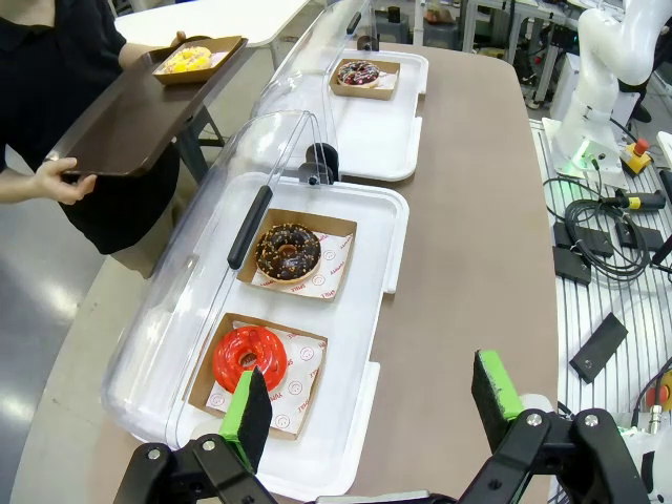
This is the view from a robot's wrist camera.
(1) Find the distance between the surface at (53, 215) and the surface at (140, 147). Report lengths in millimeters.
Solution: roughly 2024mm
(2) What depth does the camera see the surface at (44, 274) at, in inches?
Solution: Estimated at 64.8in.
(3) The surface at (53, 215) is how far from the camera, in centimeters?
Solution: Roughly 189.1cm.
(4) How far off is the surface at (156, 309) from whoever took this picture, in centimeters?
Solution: 33.8cm.
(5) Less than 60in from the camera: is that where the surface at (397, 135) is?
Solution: yes
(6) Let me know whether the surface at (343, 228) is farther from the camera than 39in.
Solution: no
